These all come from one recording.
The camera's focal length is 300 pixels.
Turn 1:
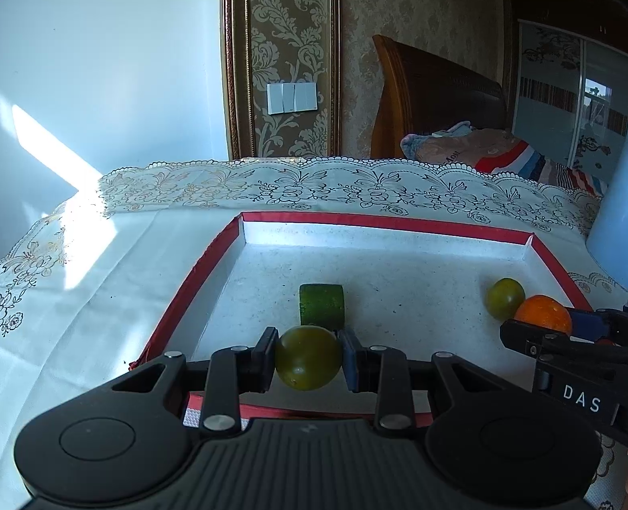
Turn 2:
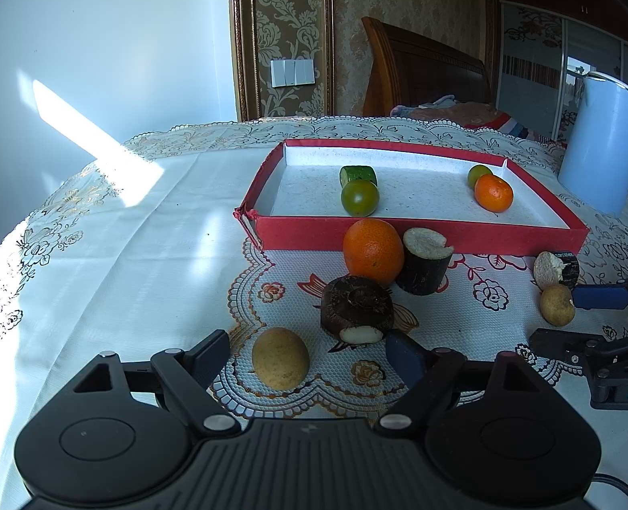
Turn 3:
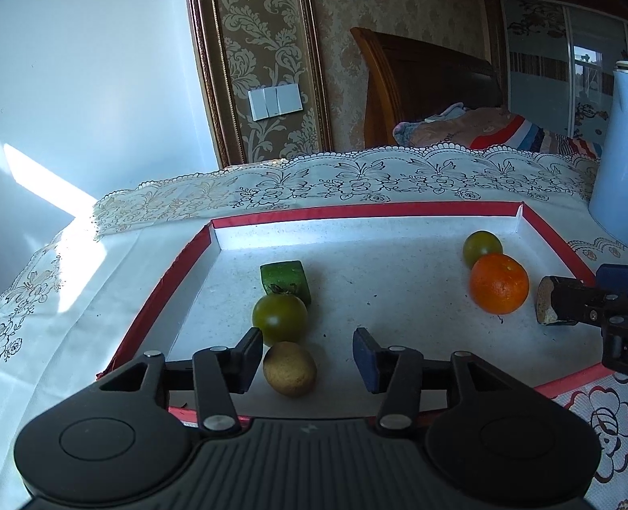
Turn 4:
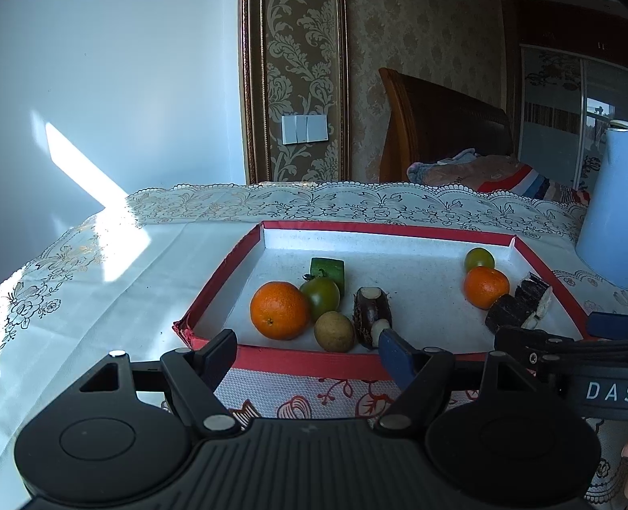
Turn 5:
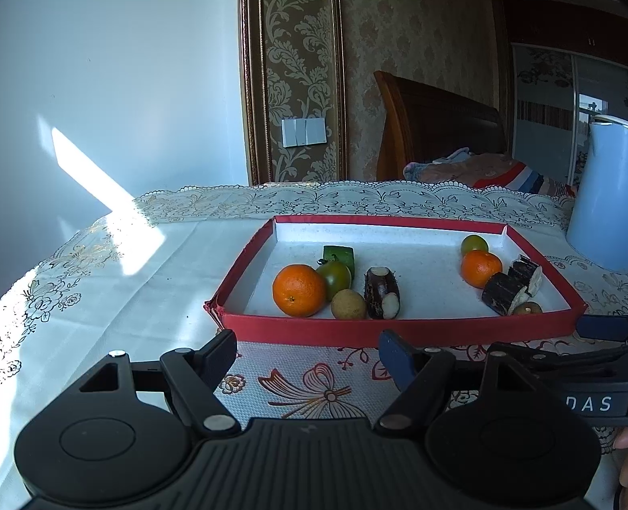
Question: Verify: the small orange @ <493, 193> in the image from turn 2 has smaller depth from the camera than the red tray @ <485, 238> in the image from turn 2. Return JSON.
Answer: {"value": false}

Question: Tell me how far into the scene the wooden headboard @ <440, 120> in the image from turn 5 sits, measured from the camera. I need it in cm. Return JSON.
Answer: {"value_cm": 133.6}

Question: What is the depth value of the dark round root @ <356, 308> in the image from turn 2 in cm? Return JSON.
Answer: {"value_cm": 15.5}

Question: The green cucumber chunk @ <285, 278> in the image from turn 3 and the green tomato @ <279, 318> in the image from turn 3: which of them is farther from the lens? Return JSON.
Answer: {"value": "green cucumber chunk"}

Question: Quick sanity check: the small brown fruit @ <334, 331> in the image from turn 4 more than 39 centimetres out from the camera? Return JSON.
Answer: {"value": false}

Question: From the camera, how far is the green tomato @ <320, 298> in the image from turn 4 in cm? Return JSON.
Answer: {"value_cm": 22.4}

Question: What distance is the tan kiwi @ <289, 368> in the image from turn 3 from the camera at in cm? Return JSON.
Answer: {"value_cm": 14.3}

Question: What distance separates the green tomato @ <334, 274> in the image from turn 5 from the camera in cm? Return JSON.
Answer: {"value_cm": 25.5}

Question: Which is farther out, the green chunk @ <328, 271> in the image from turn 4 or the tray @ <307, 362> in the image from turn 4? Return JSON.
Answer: {"value": "green chunk"}

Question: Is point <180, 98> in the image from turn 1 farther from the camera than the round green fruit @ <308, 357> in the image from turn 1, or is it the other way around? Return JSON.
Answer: {"value": "point <180, 98> in the image from turn 1"}

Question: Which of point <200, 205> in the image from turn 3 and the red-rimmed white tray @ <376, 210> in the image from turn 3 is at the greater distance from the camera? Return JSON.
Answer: {"value": "point <200, 205> in the image from turn 3"}

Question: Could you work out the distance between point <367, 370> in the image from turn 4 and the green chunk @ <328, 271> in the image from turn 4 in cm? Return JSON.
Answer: {"value_cm": 9.7}

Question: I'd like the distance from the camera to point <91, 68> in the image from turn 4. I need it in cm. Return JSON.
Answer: {"value_cm": 48.9}

